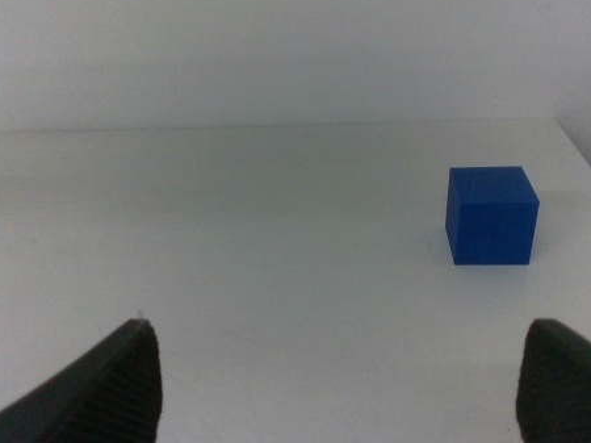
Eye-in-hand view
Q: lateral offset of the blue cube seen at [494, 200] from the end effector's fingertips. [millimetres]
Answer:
Something like 113 mm right.
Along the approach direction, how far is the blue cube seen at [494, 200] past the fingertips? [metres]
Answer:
0.265 m or so.
